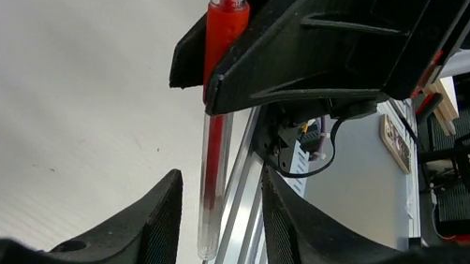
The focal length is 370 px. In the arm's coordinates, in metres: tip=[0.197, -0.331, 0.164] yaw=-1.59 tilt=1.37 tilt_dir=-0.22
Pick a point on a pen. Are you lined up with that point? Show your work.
Pen: at (227, 21)
Going straight down, the gripper lands at: (58, 222)
Error right in the image: about -0.047 m, after correcting for the viewing angle (in raw pixels, the point is right of the landing spot)
Error up in the image: about 0.020 m
Image right, in the arm's axes = (cos(yaw), sin(yaw)) = (cos(-1.59), sin(-1.59)) = (-0.019, -1.000)
Image up, in the arm's axes = (-sin(yaw), cos(yaw)) = (1.000, -0.019)
Move = error right * image right + error up * image up = -0.047 * (-0.019, -1.000) + 0.020 * (1.000, -0.019) = (0.021, 0.047) m
Target = tip + move = (0.197, -0.331) + (0.021, 0.047) = (0.218, -0.284) m
Length of the move = sqrt(0.021^2 + 0.047^2) = 0.051 m
Lined up (within 0.02 m)? 0.051 >= 0.02, so no
